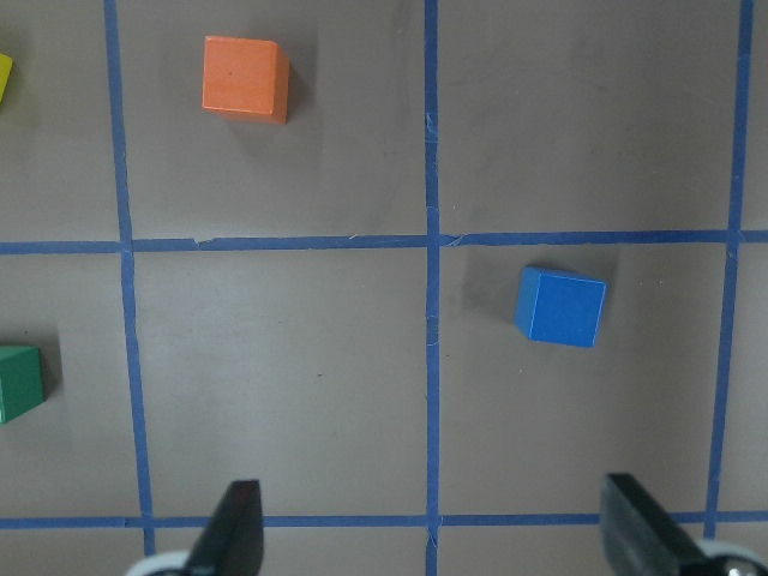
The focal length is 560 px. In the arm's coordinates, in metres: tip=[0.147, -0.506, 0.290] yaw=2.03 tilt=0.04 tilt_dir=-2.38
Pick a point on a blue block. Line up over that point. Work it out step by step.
Blue block: at (558, 303)
Going straight down, the gripper lands at: (406, 331)
Gap right in the image ≈ 0.108 m
Gap up in the image ≈ 0.026 m
Image right, in the arm's axes = (cos(yaw), sin(yaw)) = (cos(2.03), sin(2.03)) = (-0.443, 0.896)
Image up, in the arm's axes = (-sin(yaw), cos(yaw)) = (-0.896, -0.443)
Move = gap right × image right + gap up × image up = 0.108 × (-0.443, 0.896) + 0.026 × (-0.896, -0.443) = (-0.071, 0.085) m
New position = tip + move = (0.147, -0.506) + (-0.071, 0.085) = (0.076, -0.421) m
Distance to move = √((-0.071)² + 0.085²) = 0.111 m
Lined up to begin with (within 0.02 m)? 0.111 ≥ 0.02, so no
